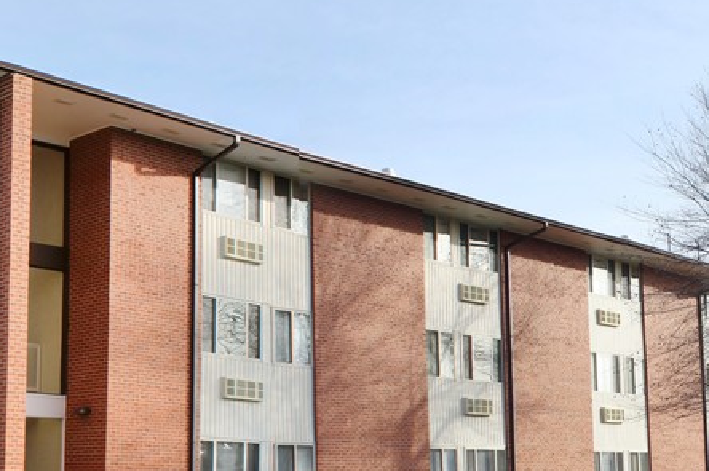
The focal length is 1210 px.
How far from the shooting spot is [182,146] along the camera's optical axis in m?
23.3

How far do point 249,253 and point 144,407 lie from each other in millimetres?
4112

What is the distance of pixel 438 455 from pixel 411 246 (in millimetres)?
4993

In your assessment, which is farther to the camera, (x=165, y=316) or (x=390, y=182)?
(x=390, y=182)

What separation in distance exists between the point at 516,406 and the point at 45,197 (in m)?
13.9

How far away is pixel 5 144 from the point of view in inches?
774

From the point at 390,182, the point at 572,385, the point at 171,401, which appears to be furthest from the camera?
the point at 572,385

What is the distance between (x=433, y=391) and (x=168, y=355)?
27.0 feet

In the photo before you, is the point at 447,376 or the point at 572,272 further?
the point at 572,272

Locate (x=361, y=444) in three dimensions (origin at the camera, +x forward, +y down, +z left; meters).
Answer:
(26.36, 4.59, -0.15)

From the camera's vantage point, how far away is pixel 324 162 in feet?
81.2

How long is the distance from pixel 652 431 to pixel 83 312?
20389mm

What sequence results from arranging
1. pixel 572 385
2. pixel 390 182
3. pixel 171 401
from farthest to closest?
pixel 572 385, pixel 390 182, pixel 171 401

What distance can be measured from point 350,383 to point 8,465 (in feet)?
30.5

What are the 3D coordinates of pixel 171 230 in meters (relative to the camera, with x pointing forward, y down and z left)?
(22.93, -0.08, 3.47)

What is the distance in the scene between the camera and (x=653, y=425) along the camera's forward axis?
36.5 metres

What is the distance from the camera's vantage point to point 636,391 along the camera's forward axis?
118ft

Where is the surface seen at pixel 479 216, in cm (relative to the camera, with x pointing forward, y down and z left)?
(3027, -46, -311)

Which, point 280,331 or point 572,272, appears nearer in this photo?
point 280,331

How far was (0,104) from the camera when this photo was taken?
19.9 metres

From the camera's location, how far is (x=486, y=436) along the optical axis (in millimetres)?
30101

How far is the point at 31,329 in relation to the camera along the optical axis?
2313cm

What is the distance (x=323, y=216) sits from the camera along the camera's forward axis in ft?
86.7
